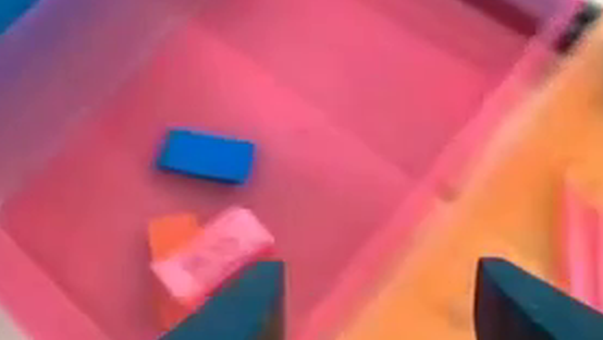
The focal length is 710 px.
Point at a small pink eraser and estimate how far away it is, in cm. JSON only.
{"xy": [234, 240], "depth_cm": 31.5}
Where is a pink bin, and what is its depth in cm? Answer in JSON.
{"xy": [316, 11], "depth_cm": 37.7}
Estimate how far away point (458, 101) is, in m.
0.34
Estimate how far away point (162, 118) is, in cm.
36.0
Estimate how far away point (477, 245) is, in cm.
31.2
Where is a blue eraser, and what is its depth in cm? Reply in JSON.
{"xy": [205, 155], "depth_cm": 33.7}
